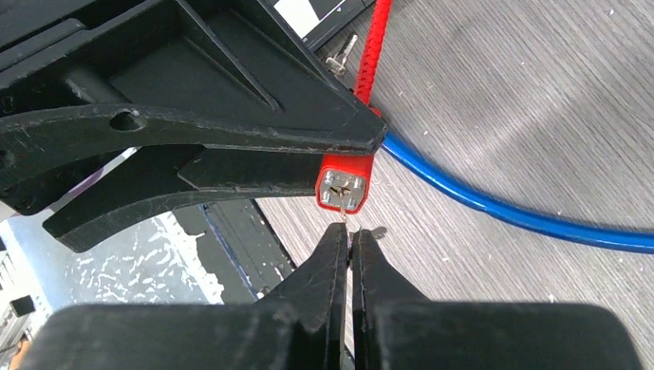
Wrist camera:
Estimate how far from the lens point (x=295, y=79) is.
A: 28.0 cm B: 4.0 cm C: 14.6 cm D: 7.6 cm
C
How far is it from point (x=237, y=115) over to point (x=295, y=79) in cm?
2.5 cm
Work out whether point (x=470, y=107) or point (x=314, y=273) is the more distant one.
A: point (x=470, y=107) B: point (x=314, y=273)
A
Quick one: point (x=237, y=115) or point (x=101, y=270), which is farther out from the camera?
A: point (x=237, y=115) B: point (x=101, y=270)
B
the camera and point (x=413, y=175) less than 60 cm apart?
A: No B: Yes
B
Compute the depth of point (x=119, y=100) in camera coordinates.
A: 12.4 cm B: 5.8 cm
A
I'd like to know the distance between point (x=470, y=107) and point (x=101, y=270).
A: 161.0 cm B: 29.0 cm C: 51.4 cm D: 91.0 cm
C
